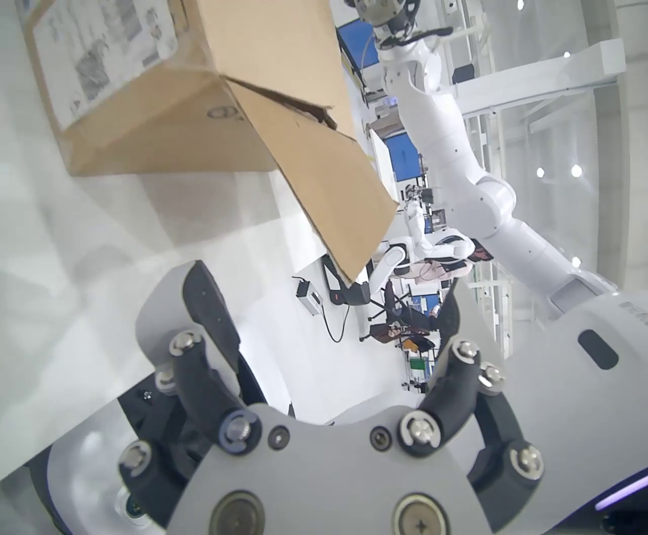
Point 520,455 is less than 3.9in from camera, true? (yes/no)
yes
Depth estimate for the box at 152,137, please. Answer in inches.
6.0in
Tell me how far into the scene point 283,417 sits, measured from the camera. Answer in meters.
0.062m
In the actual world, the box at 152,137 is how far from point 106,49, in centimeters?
4.9cm
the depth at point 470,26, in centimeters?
410.1cm
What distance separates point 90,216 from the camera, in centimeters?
18.3cm
